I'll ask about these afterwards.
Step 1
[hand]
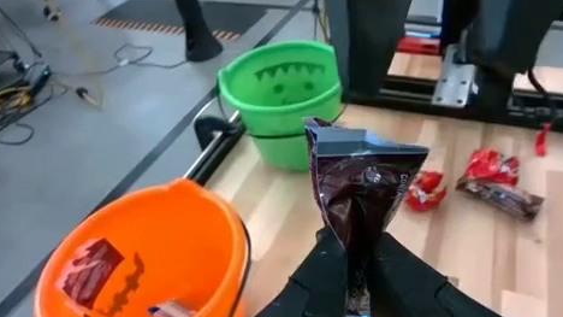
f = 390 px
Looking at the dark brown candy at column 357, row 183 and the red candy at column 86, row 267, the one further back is the red candy.
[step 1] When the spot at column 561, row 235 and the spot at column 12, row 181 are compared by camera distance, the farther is the spot at column 12, row 181.
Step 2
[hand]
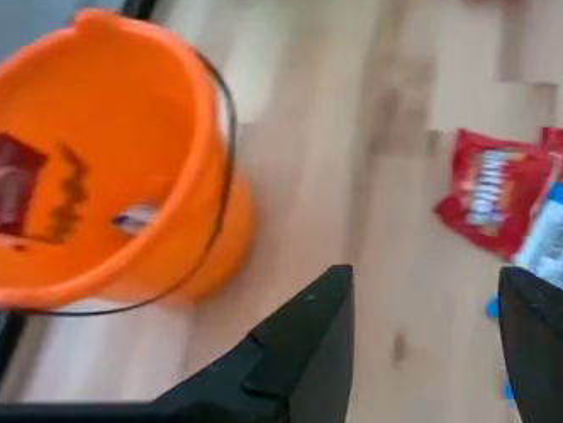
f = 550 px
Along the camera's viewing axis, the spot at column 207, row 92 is 29.0 cm out.
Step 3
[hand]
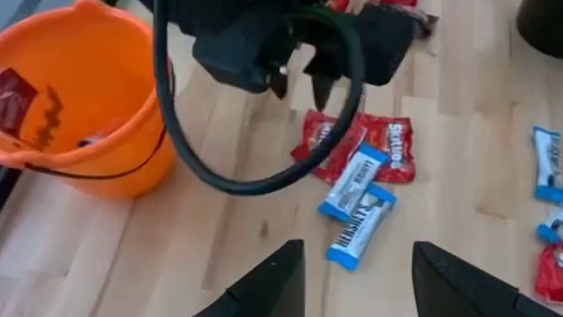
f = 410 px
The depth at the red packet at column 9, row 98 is 39.8 cm.
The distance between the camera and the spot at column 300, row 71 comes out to 52.2 cm.
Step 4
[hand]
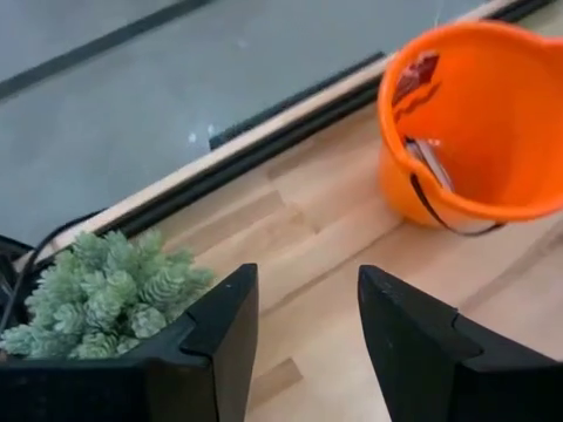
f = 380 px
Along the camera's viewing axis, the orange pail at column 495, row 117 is 36.4 cm out.
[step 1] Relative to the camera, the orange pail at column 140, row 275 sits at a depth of 41.6 cm.
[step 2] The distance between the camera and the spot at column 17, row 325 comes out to 43.9 cm.
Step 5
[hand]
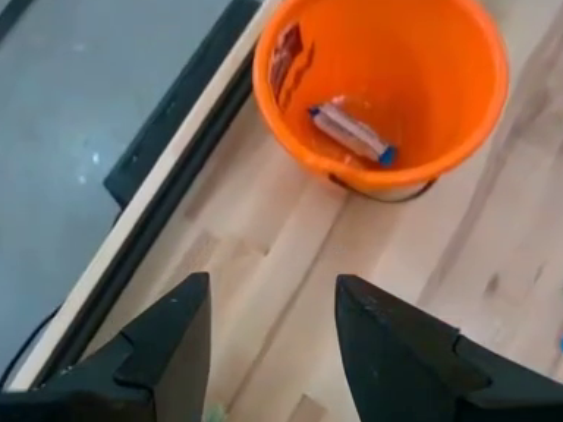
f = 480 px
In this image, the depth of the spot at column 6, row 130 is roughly 136.6 cm.
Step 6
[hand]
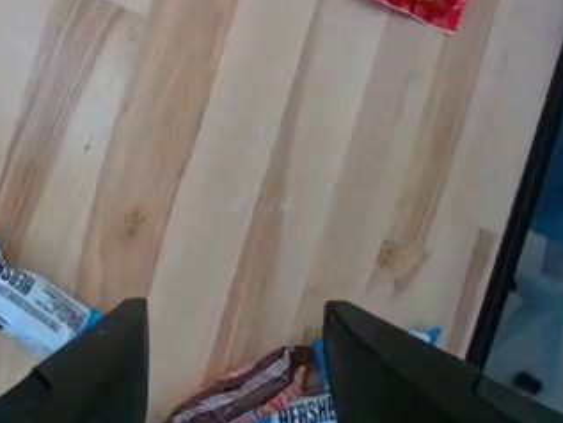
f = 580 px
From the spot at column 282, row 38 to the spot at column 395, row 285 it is 16.5 cm.
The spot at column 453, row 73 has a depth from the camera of 37.3 cm.
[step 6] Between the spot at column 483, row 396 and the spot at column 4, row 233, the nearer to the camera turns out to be the spot at column 483, row 396.
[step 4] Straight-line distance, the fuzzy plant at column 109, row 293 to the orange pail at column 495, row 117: 36.7 cm.
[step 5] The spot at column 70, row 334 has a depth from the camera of 40.8 cm.
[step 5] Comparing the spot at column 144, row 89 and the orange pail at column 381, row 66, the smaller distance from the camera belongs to the orange pail at column 381, row 66.
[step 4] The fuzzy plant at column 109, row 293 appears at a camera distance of 24.4 cm.
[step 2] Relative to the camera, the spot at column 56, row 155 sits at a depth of 38.9 cm.
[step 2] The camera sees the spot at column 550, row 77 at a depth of 36.5 cm.
